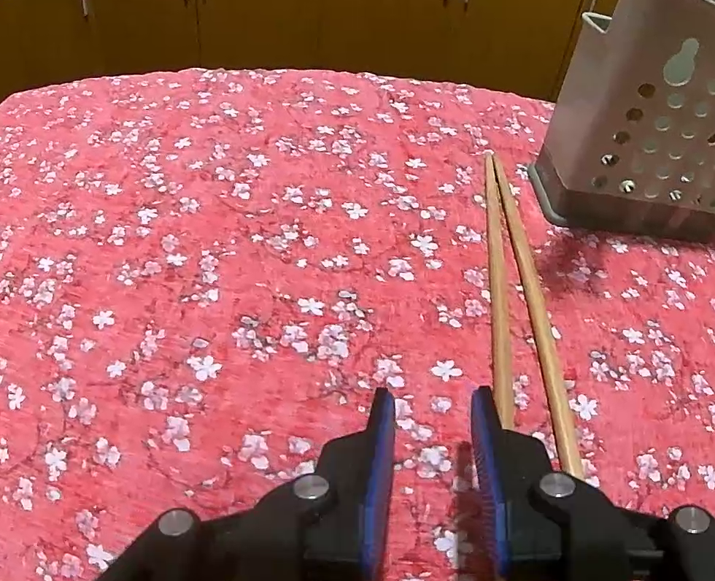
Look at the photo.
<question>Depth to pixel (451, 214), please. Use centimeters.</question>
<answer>22.1 centimeters</answer>
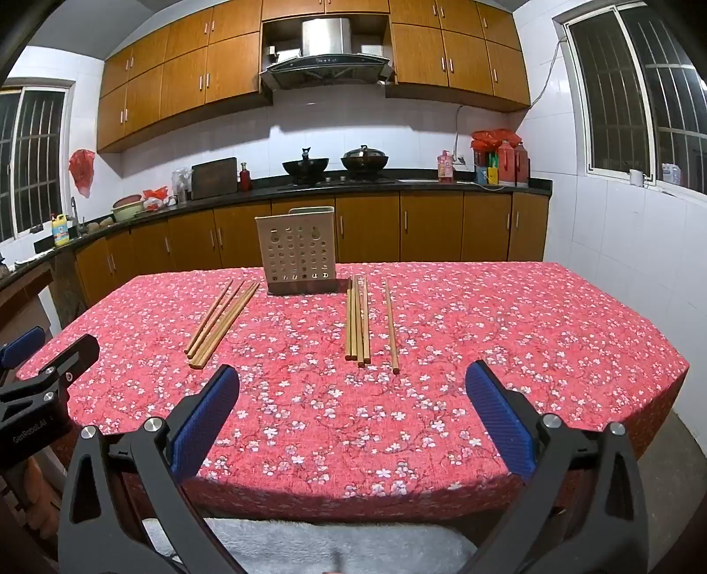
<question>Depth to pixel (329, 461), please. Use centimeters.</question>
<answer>18.5 centimeters</answer>
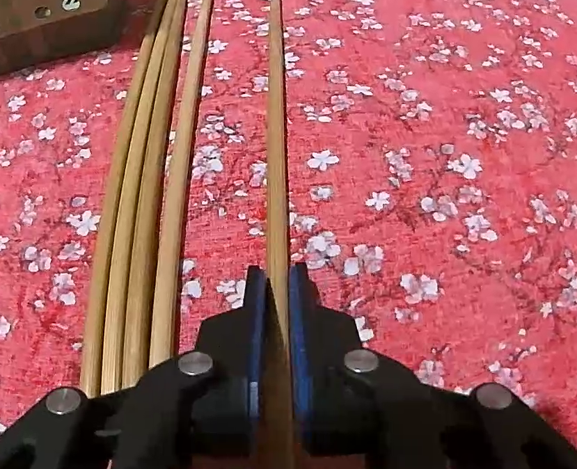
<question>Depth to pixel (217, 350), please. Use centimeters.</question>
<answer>8.9 centimeters</answer>
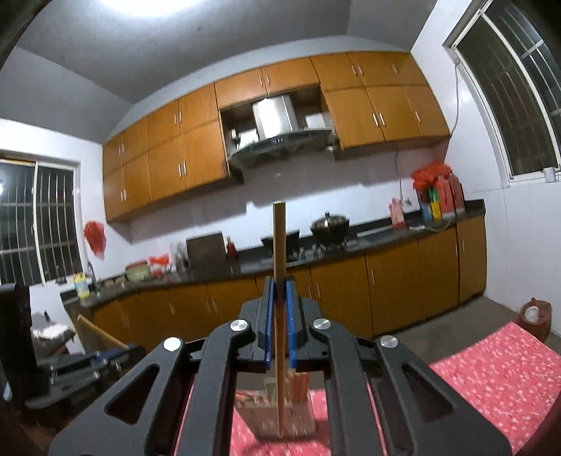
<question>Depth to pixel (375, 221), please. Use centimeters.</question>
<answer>183.7 centimeters</answer>
